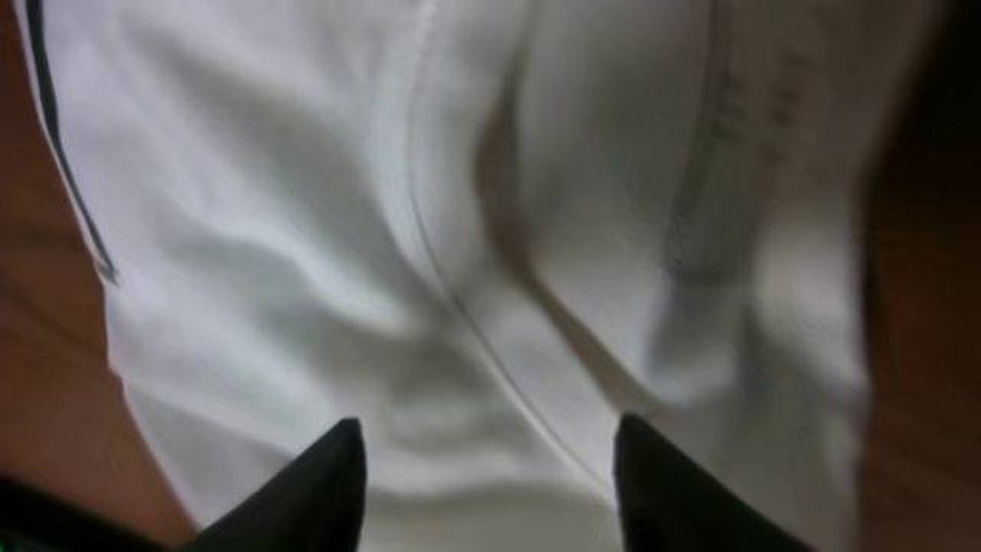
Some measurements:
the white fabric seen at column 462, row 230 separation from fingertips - 2.9 in.
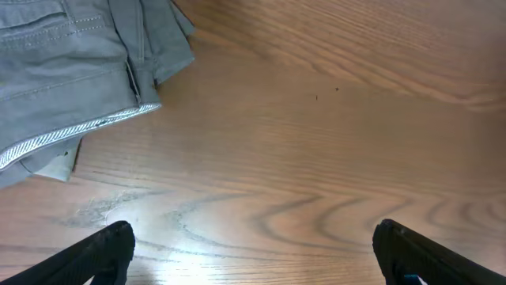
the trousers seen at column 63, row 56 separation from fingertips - 9.4 in.
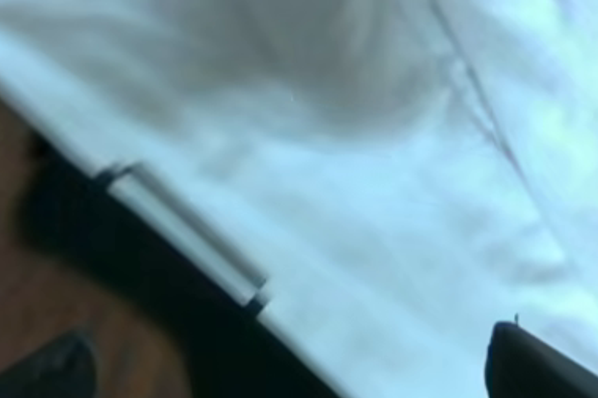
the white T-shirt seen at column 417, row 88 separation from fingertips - 5.7 in.
